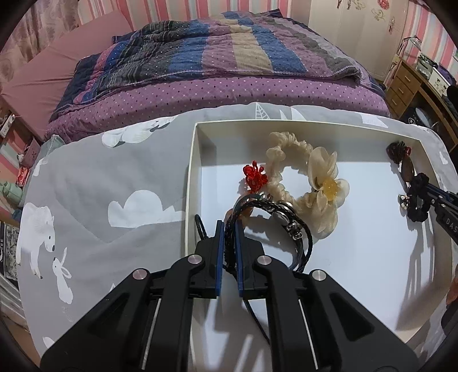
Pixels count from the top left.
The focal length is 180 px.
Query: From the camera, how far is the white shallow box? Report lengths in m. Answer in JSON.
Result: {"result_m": 0.123}
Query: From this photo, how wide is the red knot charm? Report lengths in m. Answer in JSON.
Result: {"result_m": 0.017}
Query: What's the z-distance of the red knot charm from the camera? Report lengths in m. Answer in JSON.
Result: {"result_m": 0.138}
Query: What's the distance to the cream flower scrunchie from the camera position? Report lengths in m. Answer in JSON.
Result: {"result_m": 0.122}
